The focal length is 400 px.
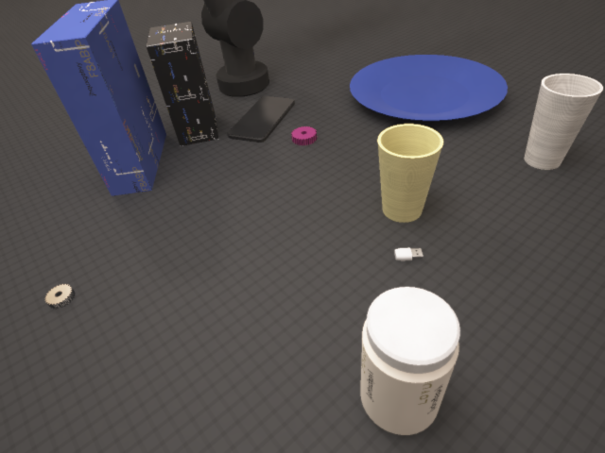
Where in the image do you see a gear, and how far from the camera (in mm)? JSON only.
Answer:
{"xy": [60, 296], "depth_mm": 439}

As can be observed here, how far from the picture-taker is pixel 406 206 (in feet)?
1.539

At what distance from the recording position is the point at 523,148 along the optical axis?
1.912 feet

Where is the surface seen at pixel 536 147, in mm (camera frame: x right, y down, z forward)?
(311, -105, 530)

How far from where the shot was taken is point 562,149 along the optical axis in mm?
518

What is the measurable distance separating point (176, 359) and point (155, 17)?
48.72 inches

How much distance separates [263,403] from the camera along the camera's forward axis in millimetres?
343

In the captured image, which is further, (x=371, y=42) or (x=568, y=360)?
(x=371, y=42)

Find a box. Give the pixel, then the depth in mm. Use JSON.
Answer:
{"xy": [182, 82], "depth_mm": 602}

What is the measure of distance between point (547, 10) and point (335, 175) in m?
0.854

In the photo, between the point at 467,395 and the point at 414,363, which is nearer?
the point at 414,363

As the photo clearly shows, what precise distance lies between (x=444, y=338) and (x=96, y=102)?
471 millimetres

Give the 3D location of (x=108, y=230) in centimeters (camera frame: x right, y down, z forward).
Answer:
(-25.7, 0.6, 52.7)

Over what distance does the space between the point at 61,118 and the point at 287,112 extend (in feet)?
1.487

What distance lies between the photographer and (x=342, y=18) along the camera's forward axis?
1099 mm

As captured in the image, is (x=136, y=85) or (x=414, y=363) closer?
(x=414, y=363)

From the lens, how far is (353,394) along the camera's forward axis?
1.122 ft

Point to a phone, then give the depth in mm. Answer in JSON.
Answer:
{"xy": [261, 119], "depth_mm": 698}

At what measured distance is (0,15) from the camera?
1.463m

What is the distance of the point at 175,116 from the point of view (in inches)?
24.95
